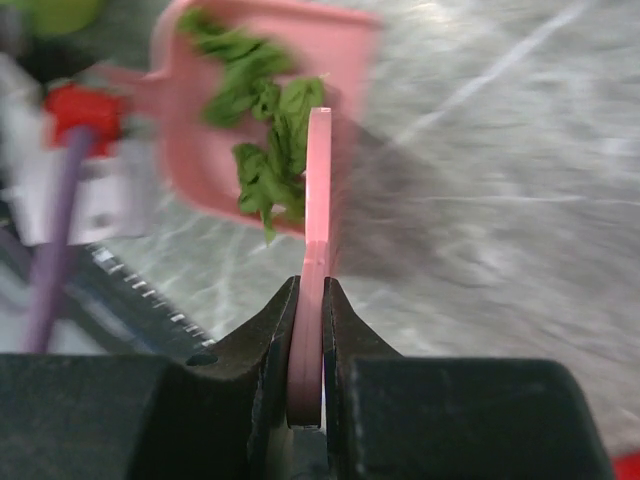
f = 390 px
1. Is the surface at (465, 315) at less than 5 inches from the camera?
no
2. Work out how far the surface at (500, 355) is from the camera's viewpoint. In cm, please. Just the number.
25.7
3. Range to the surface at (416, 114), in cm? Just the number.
23.6
